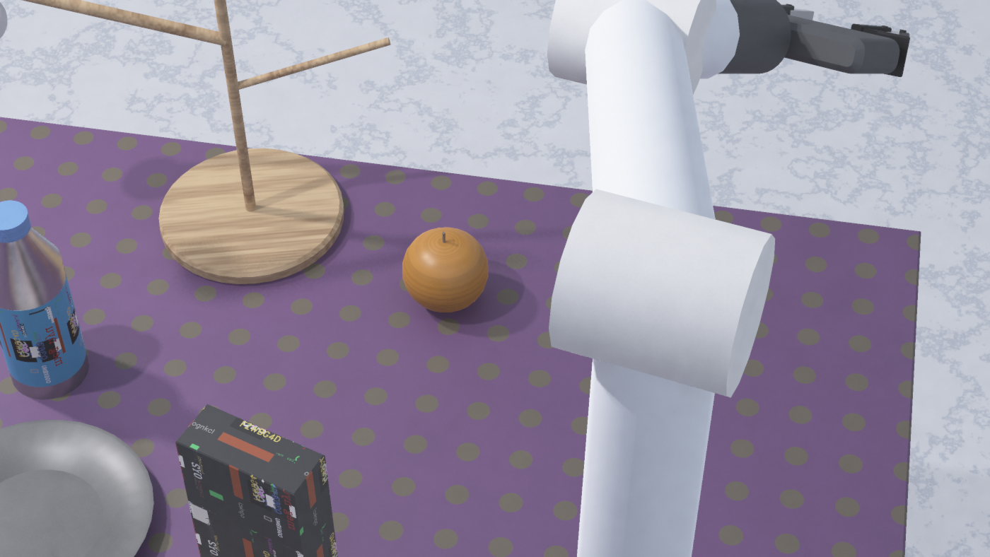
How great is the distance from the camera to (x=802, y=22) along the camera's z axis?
1255 millimetres

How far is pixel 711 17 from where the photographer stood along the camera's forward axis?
1.17m

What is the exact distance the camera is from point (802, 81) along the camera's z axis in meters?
2.64

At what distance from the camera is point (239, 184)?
1567 mm

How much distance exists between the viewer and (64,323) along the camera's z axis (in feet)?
4.55

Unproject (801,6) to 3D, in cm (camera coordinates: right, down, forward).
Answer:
(45.5, -40.3, 275.9)

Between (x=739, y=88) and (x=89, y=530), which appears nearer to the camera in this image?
(x=89, y=530)

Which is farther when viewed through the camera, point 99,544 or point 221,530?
point 99,544

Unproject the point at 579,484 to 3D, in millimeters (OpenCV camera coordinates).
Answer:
(62, 151, 1365)

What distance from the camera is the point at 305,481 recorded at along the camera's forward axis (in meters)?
1.15

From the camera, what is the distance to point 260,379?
56.58 inches

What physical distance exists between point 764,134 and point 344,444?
1310 millimetres

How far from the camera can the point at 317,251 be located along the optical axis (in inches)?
59.68

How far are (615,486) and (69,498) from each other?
0.57 metres

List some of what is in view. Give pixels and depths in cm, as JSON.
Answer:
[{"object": "bottle", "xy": [37, 311], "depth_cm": 135.7}]

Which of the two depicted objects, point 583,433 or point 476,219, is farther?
point 476,219

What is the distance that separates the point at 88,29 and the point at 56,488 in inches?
59.12

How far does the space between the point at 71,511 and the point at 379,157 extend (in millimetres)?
1251
